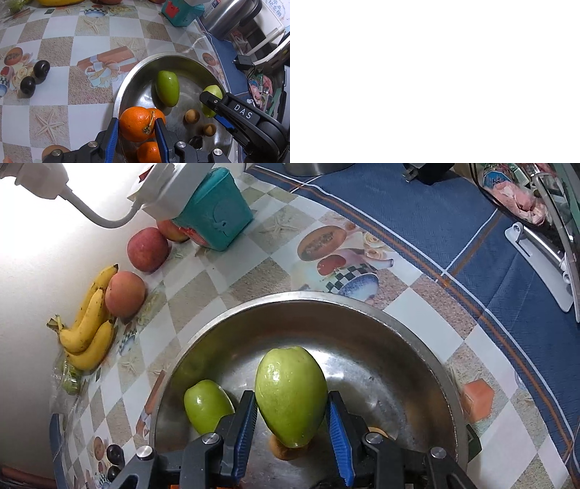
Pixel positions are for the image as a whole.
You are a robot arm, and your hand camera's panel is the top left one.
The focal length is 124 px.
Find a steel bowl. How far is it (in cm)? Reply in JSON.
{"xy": [127, 87], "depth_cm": 15.1}
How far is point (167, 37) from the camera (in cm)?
25.1
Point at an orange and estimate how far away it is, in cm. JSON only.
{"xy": [136, 123], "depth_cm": 10.5}
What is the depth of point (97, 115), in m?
0.16
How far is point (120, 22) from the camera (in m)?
0.23
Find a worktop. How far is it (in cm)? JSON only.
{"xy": [62, 46], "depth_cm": 17.6}
